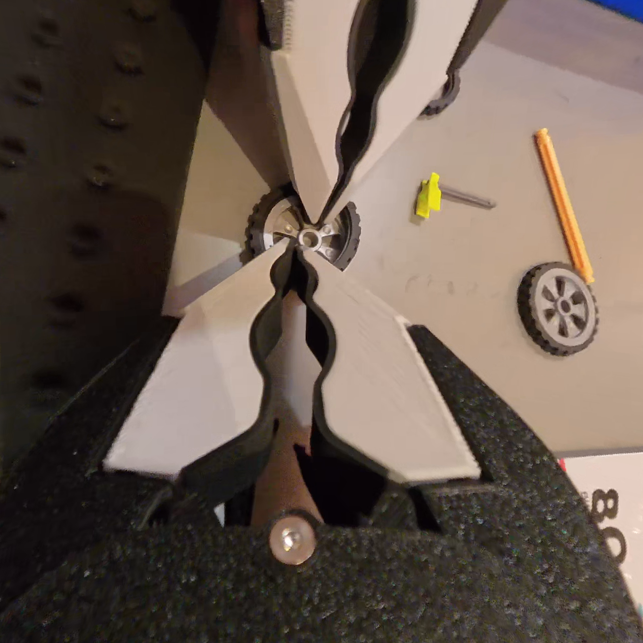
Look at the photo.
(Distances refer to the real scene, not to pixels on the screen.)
### Kindly provide the distance between the point at (568, 349) and the point at (40, 223). Answer in a sentence.
The vector from the point at (568, 349) to the point at (40, 223) has a length of 221 mm.

### how far behind the point at (81, 354), depth-wise, is the point at (639, 516)? Answer in a sentence.
The distance from the camera to the point at (639, 516) exceeds that to the point at (81, 354) by 94 mm.

### In this picture, how far from the camera is the point at (182, 451)? Answer in a sentence.
Judging by eye, the point at (182, 451) is 67 mm from the camera.

